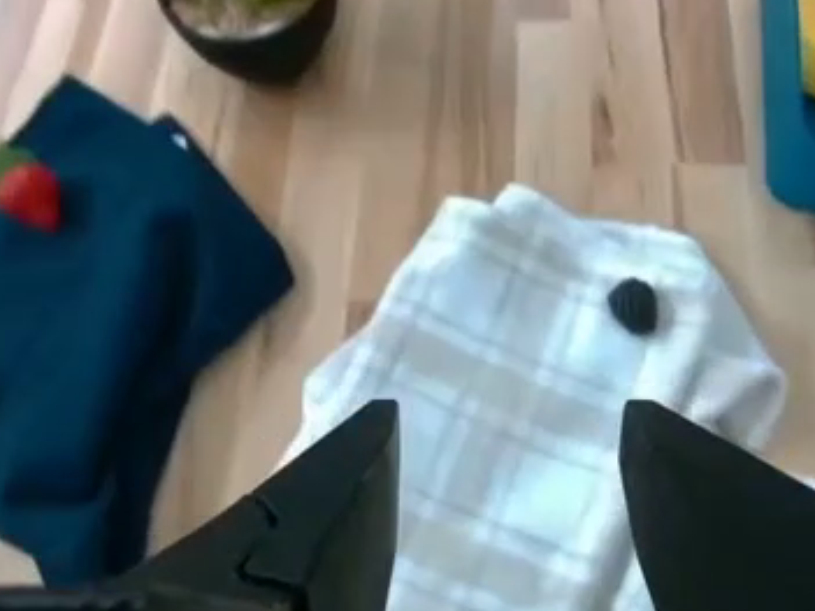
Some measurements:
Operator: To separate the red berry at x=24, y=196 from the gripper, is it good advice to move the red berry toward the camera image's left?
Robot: yes
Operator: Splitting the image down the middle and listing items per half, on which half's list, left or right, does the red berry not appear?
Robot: right
